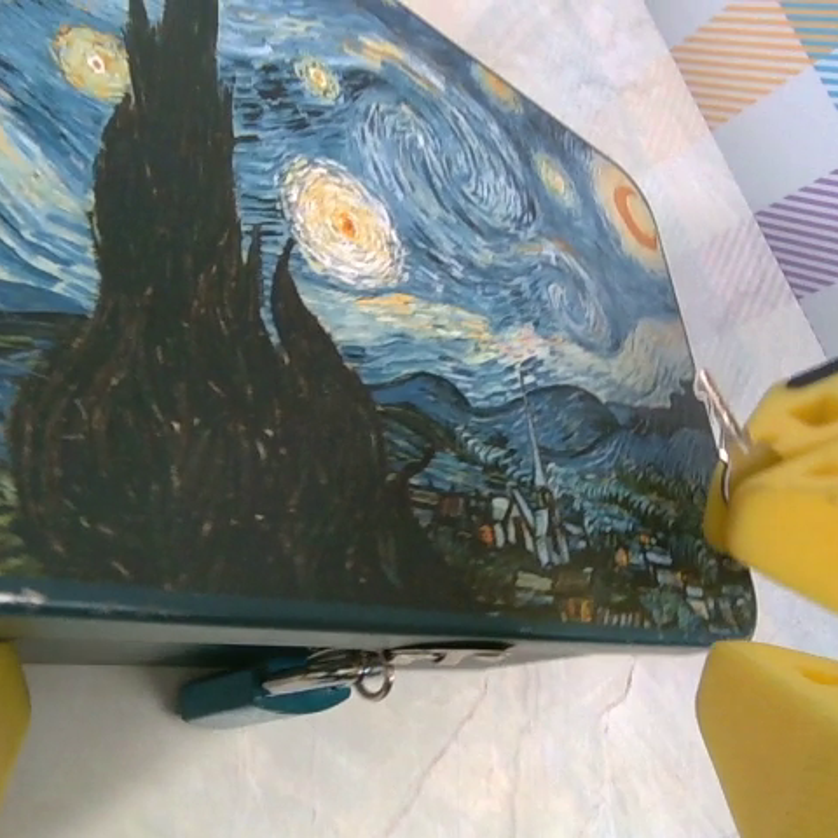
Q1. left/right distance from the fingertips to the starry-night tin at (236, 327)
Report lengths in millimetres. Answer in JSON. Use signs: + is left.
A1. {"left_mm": 16}

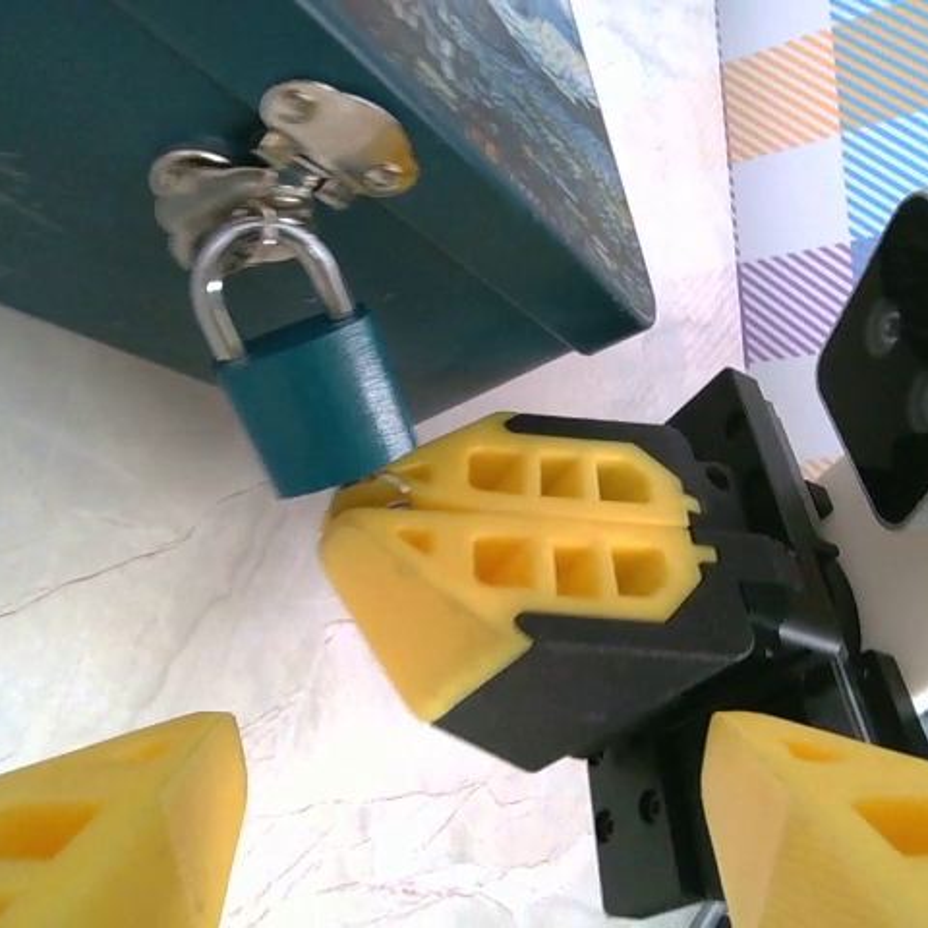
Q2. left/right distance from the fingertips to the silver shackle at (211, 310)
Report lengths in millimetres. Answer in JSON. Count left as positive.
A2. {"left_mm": 38}

